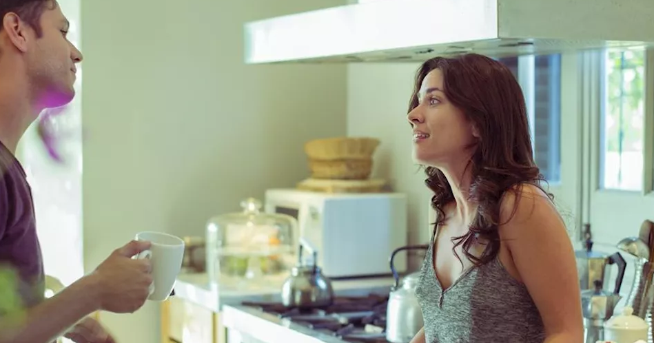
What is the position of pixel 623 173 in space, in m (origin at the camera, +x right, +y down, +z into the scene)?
(0.89, 0.01, 2.86)

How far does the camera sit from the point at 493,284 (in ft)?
5.34

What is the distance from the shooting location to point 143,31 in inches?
146

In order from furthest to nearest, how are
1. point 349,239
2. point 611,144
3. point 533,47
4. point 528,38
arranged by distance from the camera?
point 349,239, point 611,144, point 533,47, point 528,38

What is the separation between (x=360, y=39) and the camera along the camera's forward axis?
7.56ft

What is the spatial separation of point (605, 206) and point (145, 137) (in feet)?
5.89

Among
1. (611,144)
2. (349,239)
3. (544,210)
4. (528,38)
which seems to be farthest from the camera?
(349,239)

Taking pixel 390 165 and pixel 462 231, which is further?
pixel 390 165

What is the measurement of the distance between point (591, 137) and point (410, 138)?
33.7 inches

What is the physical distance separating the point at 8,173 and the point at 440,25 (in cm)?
106

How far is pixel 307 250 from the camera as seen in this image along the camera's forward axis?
10.4ft

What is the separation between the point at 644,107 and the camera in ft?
8.98

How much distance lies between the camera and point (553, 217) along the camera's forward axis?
1.59m

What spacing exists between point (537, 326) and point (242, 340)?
1.60 meters

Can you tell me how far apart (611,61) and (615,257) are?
74 cm

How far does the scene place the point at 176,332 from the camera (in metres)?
3.54

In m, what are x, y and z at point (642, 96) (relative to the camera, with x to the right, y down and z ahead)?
(0.91, -0.22, 2.75)

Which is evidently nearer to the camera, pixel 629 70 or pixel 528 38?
pixel 528 38

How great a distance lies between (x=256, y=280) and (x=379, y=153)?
80cm

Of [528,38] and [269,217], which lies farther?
[269,217]

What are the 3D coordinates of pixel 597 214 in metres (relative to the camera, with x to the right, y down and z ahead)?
(0.83, 0.13, 2.93)

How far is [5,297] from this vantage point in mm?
1231

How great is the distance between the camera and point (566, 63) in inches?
119
